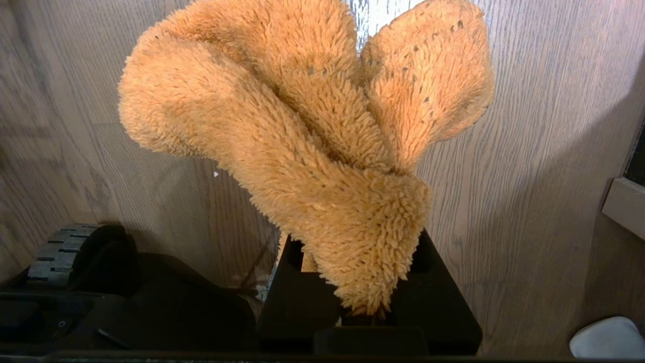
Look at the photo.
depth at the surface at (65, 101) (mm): 427
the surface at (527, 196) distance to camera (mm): 472
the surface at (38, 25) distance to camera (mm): 387
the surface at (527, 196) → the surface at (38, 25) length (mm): 679
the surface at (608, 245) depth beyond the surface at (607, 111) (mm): 93
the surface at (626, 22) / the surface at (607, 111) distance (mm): 104
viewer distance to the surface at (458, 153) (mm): 443
